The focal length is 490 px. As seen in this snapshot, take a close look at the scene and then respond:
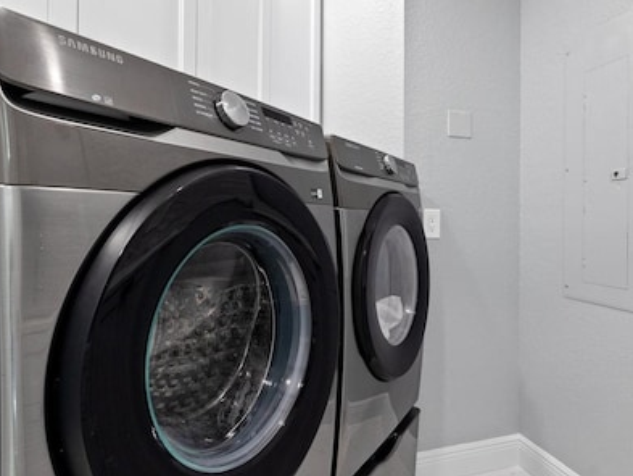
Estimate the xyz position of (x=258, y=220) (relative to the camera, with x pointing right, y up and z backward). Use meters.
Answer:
(-0.10, 0.03, -0.87)

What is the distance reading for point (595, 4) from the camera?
166 cm

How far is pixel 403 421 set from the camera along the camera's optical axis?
164 centimetres

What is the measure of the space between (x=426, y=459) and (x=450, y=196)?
3.56 feet

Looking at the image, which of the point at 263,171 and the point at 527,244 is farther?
the point at 527,244

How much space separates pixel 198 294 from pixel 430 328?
135 cm

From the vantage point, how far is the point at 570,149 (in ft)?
5.87

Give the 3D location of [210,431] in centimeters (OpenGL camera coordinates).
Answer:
(-19, -35, -92)

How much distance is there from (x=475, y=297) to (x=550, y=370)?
1.33ft

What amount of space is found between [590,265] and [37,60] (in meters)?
1.75

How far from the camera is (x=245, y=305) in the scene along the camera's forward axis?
0.99 metres

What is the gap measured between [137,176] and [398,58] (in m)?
1.51

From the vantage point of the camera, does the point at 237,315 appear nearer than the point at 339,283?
Yes

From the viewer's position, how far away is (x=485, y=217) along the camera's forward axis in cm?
205

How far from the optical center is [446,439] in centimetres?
204

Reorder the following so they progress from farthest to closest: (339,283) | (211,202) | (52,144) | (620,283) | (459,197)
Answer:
(459,197), (620,283), (339,283), (211,202), (52,144)

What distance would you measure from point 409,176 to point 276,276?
85 cm

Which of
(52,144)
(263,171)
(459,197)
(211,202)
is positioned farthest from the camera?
(459,197)

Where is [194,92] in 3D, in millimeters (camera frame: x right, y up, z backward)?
(-194, 235, -809)

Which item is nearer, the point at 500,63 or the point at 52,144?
the point at 52,144

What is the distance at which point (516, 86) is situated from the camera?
207 cm

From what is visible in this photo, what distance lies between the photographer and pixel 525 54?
2.04 m

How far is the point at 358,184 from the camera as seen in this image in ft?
4.24
